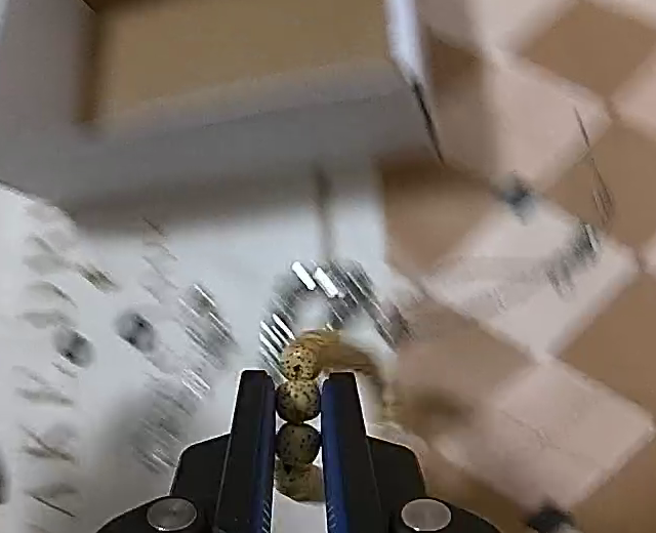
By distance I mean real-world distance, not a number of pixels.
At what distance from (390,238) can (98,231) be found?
0.446ft

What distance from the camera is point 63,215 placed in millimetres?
289

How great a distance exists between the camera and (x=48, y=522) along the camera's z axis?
25.9 cm

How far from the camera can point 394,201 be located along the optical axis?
0.24m

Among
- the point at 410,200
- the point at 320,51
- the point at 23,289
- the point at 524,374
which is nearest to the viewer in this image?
the point at 524,374

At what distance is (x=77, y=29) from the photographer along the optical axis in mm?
293

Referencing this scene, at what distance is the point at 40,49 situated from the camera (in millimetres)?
266

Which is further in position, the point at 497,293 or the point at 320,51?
the point at 320,51

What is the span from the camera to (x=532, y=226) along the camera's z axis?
9.00 inches

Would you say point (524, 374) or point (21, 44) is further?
point (21, 44)

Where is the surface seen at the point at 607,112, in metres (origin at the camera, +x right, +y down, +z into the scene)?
(0.111, -0.059, 0.227)

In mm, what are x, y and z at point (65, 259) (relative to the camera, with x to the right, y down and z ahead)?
(-125, -2, 283)

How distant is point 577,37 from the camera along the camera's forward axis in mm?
236

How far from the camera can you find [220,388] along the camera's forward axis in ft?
0.82

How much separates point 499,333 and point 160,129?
0.14 metres

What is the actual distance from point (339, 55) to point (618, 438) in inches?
7.50

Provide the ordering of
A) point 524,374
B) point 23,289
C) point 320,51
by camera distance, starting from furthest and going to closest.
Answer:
point 23,289 > point 320,51 > point 524,374

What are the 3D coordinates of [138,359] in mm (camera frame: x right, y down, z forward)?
(-81, 41, 263)

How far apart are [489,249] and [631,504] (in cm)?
11.1

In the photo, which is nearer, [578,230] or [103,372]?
[578,230]

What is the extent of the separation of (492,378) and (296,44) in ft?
0.54

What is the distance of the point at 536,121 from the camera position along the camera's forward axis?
235 mm

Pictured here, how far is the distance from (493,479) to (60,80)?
263mm
